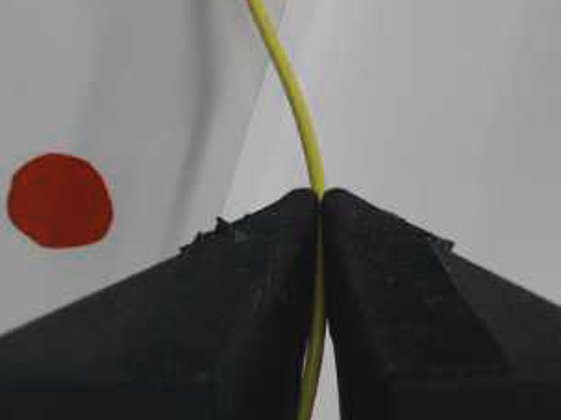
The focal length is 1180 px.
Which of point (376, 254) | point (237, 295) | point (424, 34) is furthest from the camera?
point (424, 34)

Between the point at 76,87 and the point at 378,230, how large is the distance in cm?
6.8

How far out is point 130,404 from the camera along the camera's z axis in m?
0.074

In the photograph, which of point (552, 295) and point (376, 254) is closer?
point (376, 254)

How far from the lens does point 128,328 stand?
91mm

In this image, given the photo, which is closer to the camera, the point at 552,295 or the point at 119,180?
the point at 119,180

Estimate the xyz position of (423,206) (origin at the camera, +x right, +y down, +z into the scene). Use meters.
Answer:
(0.027, -0.001, 0.220)

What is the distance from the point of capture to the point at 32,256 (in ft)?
0.612

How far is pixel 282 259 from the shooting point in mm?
124

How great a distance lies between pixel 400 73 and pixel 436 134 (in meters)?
0.013

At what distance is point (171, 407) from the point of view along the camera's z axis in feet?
0.241

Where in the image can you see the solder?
[271,47]

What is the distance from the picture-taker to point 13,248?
0.611 feet

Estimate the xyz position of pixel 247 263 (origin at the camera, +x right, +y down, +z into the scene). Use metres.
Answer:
(-0.003, 0.005, 0.116)

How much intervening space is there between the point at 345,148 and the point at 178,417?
14.7 cm

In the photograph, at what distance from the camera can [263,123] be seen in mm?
212

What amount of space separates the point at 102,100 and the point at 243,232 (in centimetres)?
5.9

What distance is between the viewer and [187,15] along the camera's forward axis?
0.184 meters
